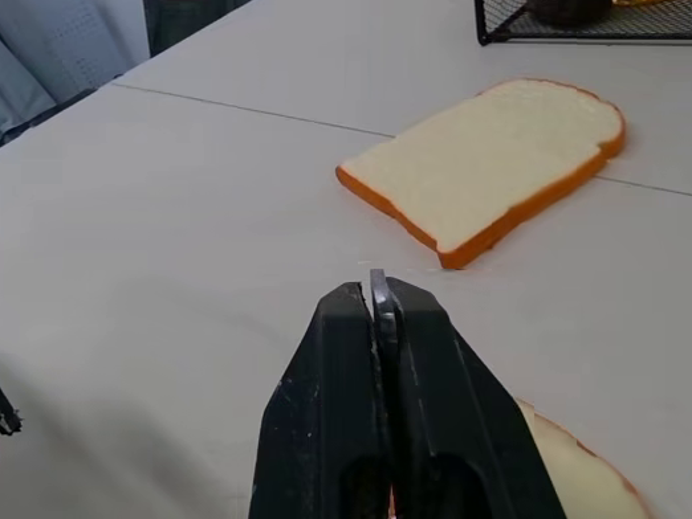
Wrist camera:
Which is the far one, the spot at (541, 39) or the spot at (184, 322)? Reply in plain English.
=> I think the spot at (541, 39).
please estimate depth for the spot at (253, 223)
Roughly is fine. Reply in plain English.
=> Close to 32 centimetres.
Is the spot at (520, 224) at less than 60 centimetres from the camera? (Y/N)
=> Y
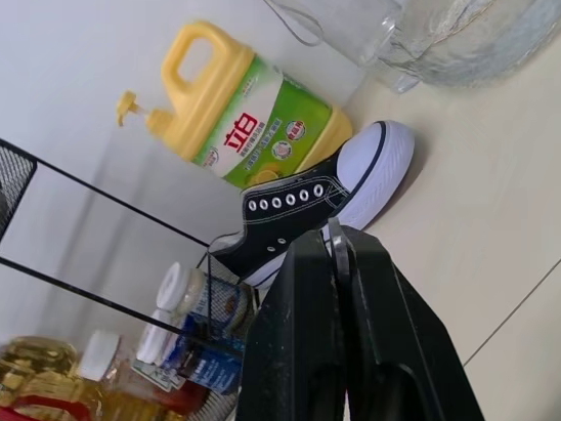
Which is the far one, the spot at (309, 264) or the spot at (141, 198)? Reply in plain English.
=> I think the spot at (141, 198).
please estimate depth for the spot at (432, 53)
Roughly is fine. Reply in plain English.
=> Close to 30 centimetres.
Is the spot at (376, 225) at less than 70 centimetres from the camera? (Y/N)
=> Y
